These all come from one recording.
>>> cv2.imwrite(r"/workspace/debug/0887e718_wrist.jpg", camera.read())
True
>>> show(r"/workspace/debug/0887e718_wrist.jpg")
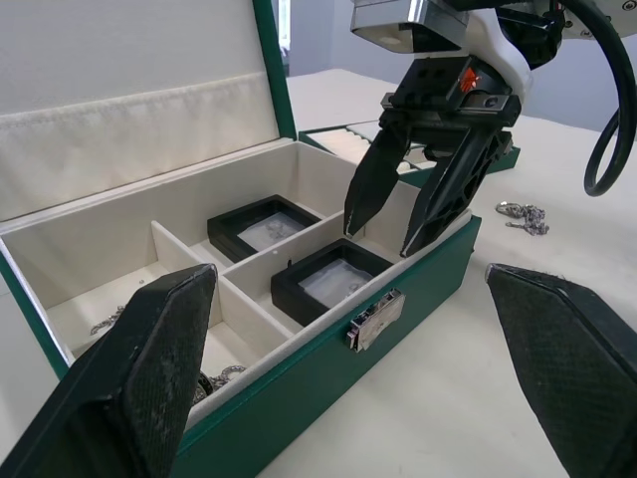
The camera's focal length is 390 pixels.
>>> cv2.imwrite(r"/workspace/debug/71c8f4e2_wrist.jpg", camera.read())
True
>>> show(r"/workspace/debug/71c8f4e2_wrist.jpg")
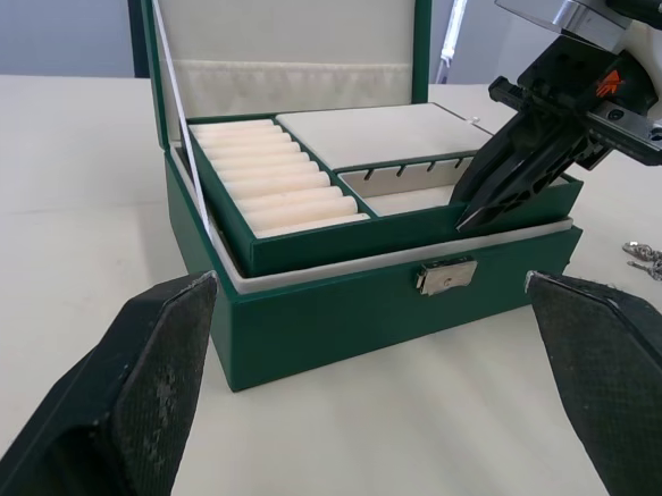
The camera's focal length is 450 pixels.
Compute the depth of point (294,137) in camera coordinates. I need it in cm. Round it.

31 cm

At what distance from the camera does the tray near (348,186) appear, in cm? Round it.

25 cm

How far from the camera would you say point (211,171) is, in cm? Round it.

24 cm

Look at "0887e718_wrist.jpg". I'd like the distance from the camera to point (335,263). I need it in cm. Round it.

28 cm

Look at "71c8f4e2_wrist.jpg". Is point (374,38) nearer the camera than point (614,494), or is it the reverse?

point (614,494)

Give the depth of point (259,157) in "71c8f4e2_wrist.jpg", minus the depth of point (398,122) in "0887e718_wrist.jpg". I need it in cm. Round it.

5 cm

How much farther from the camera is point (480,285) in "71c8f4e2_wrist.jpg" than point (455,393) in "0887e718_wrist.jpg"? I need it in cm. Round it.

5 cm

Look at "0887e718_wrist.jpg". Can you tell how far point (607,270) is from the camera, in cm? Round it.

30 cm

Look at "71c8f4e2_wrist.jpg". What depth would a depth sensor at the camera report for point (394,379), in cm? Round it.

24 cm

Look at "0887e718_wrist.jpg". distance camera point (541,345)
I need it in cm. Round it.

8 cm

